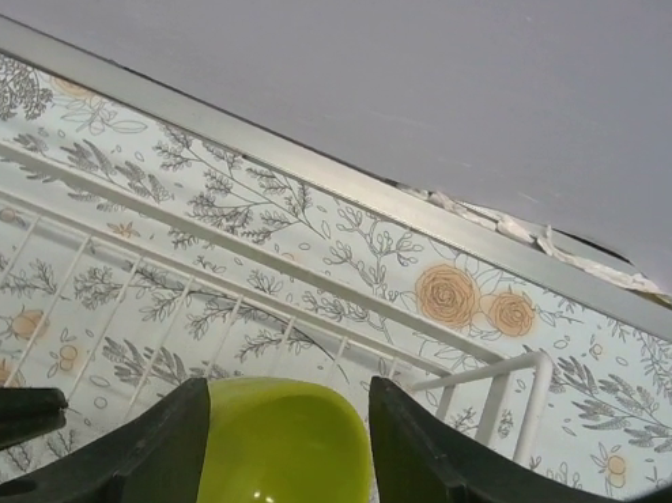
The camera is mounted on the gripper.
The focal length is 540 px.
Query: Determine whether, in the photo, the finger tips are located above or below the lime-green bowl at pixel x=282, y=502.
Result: Above.
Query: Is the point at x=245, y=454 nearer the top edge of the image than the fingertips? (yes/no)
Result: No.
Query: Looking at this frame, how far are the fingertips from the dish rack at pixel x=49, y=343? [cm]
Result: 18.9
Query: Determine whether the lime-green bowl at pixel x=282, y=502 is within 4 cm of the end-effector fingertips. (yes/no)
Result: No.
